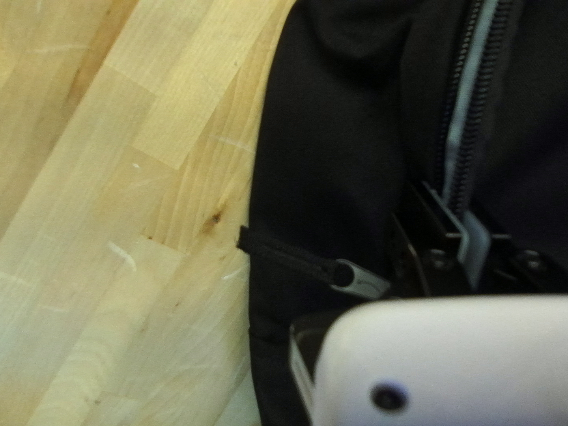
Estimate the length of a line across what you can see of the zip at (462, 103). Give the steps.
Actual size: about 1.3 cm
Edge pixels: (445, 100), (484, 108)
Apparent size = sqrt((484 - 445)^2 + (108 - 100)^2) = 40 px
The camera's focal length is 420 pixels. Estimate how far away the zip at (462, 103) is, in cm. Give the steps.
Depth = focal length * actual size / apparent size = 420 * 1.3 / 40 = 13.7 cm
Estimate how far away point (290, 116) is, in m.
0.217
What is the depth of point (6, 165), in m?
0.189
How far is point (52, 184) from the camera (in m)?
0.199
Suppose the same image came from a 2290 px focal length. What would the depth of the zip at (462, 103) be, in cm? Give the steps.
Depth = focal length * actual size / apparent size = 2290 * 1.3 / 40 = 74.4 cm
